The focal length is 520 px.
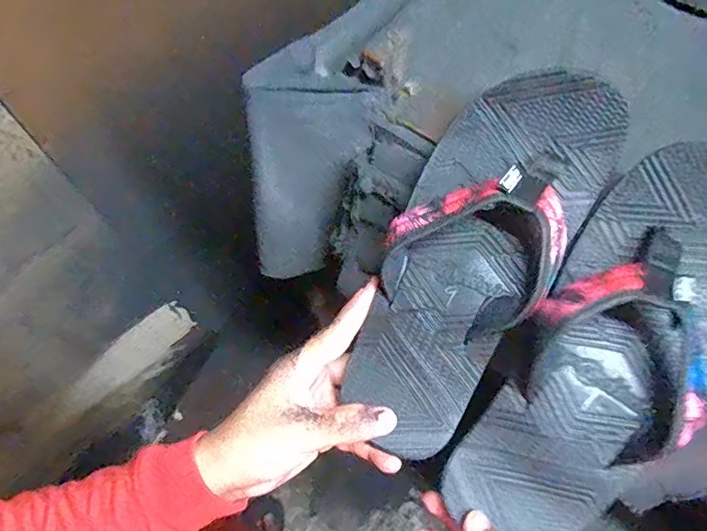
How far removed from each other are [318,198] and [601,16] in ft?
0.955

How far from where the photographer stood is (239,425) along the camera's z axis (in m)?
0.325

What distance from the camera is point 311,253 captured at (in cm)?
53.4

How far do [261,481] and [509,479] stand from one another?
16.0cm

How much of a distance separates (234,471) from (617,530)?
0.671 metres

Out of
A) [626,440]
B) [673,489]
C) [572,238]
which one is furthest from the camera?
[673,489]

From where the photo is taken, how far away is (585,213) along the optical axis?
33.7 cm

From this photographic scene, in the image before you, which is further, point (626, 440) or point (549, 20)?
point (549, 20)

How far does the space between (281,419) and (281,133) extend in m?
0.249

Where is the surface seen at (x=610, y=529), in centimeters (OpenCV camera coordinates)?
(37.8, 38.9, 73.6)

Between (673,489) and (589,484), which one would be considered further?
(673,489)

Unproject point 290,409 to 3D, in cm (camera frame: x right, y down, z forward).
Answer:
(-4.0, 9.1, 32.6)

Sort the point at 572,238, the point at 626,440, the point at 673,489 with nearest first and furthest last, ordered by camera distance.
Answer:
the point at 626,440
the point at 572,238
the point at 673,489

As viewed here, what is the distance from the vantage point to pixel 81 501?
340mm

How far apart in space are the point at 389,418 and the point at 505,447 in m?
0.075

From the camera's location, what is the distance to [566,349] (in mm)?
308

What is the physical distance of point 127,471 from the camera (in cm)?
34.6

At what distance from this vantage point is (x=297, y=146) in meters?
0.466

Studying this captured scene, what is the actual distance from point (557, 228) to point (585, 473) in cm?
14.8

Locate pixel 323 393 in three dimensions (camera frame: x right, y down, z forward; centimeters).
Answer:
(-2.1, 9.1, 36.3)

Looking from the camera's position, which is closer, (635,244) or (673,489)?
(635,244)

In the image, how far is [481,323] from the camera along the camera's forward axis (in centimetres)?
33.1

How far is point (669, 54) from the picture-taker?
1.428 ft
